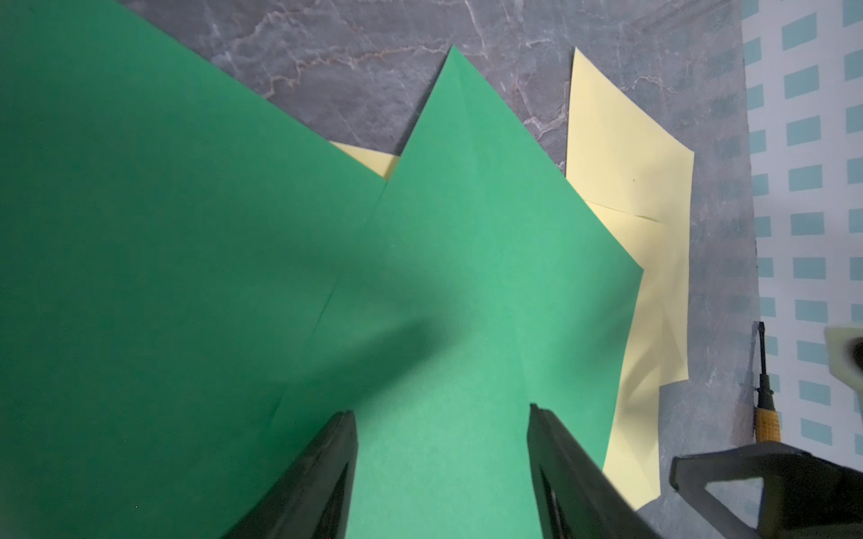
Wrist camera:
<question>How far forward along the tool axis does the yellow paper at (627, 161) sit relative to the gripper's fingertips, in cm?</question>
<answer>About 15 centimetres.</answer>
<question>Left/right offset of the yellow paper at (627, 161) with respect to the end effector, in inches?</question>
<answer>Right by 5 inches.</answer>
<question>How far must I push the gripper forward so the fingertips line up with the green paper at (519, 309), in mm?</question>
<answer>About 56 millimetres.</answer>
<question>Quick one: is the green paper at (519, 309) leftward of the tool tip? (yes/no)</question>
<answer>No.</answer>
